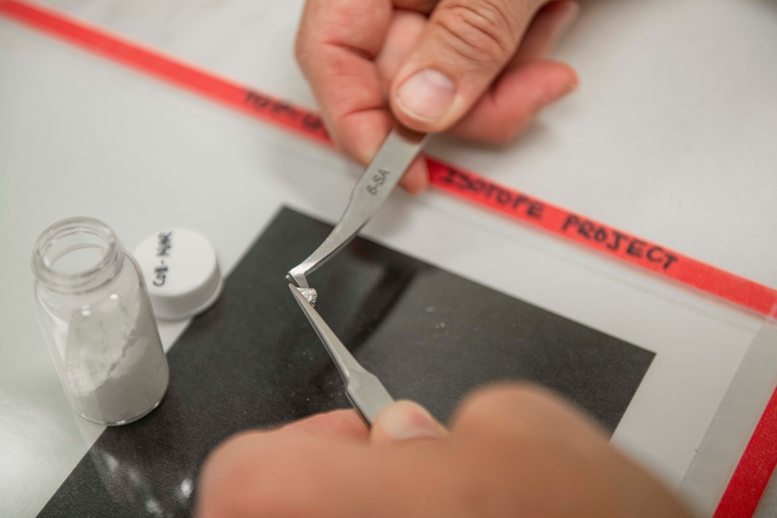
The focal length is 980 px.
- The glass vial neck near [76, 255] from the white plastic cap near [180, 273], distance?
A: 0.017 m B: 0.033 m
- B: 0.033 m
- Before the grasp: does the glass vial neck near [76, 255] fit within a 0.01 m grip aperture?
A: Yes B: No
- B: No
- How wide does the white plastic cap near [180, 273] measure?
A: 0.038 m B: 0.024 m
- B: 0.024 m
